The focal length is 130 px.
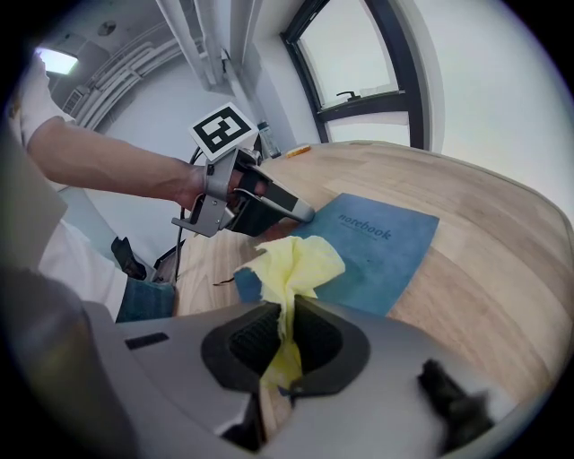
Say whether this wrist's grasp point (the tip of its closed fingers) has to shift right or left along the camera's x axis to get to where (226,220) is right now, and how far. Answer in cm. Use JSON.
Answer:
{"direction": "left", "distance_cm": 7.0}

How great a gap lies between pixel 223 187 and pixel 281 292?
0.371 feet

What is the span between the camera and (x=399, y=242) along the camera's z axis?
4.29 inches

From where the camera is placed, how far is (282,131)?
50.67 inches

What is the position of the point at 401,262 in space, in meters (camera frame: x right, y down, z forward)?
(0.097, 0.029, 0.096)

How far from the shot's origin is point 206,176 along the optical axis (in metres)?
0.121

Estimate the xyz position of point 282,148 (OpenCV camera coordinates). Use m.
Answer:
(-0.082, -1.039, 1.583)

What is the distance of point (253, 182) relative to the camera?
5.96 inches

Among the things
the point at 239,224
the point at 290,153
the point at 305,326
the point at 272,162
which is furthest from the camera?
the point at 272,162

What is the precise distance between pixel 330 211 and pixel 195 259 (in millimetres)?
287

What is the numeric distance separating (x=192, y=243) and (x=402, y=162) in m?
0.572

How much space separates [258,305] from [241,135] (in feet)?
0.526

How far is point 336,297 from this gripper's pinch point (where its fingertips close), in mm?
50

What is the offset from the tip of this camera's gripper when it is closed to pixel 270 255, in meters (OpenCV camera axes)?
(-0.009, -0.031, 0.008)

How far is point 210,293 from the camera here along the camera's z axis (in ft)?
0.560

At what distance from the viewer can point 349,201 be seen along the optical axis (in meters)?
0.189

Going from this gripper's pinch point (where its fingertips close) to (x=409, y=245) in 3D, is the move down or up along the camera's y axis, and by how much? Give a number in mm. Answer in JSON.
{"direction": "up", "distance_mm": 38}

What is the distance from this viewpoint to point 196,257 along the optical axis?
10.26 inches

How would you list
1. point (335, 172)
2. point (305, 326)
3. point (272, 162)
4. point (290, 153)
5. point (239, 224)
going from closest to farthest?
point (305, 326) → point (239, 224) → point (335, 172) → point (290, 153) → point (272, 162)

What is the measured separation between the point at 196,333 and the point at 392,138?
3.405 feet

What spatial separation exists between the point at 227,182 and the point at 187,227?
0.075 metres

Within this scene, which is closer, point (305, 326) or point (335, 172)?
point (305, 326)

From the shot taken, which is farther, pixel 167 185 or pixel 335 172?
pixel 335 172

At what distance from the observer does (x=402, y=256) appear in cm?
9.9

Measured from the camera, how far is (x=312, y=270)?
0.115 metres

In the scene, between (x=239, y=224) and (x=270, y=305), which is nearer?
(x=270, y=305)

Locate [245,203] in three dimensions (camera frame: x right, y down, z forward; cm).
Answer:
(-6.4, -3.8, 18.9)
